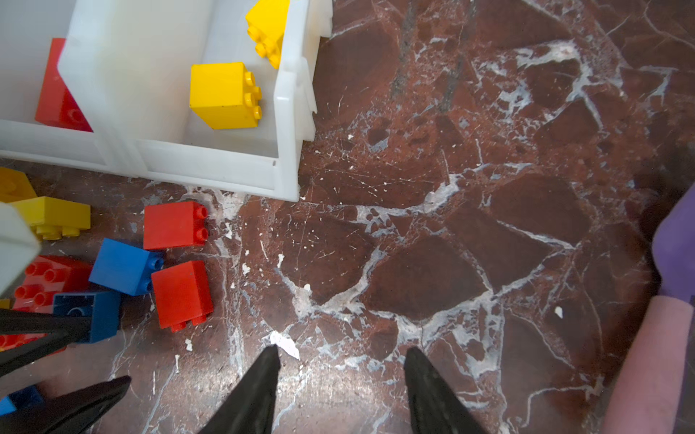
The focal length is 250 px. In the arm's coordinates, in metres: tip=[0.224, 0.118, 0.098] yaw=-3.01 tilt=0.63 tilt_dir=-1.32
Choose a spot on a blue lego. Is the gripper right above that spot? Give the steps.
Blue lego: pixel (124, 268)
Spot straight below the gripper: (346, 309)
Gap right in the image ≈ -0.165 m
Gap up in the image ≈ 0.028 m
Image right, in the arm's axes = (cos(yaw), sin(yaw)) = (cos(-3.01), sin(-3.01)) = (-0.991, -0.131)
Image up, in the arm's axes = (-sin(yaw), cos(yaw)) = (0.131, -0.991)
Move = gap right × image right + gap up × image up = -0.165 × (-0.991, -0.131) + 0.028 × (0.131, -0.991) = (0.167, -0.006) m
New position = tip + move = (0.224, 0.118) + (0.167, -0.006) = (0.391, 0.112) m
Distance to move = √(0.167² + (-0.006)²) = 0.167 m
Lined up (within 0.02 m)? 0.167 ≥ 0.02, so no
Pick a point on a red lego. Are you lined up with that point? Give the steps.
Red lego: pixel (182, 290)
Spot straight below the gripper: (346, 309)
Gap right in the image ≈ -0.119 m
Gap up in the image ≈ 0.014 m
Image right, in the arm's axes = (cos(yaw), sin(yaw)) = (cos(-3.01), sin(-3.01)) = (-0.991, -0.131)
Image up, in the arm's axes = (-sin(yaw), cos(yaw)) = (0.131, -0.991)
Move = gap right × image right + gap up × image up = -0.119 × (-0.991, -0.131) + 0.014 × (0.131, -0.991) = (0.120, 0.002) m
New position = tip + move = (0.224, 0.118) + (0.120, 0.002) = (0.344, 0.120) m
Distance to move = √(0.120² + 0.002²) = 0.120 m
Lined up (within 0.02 m)? 0.120 ≥ 0.02, so no
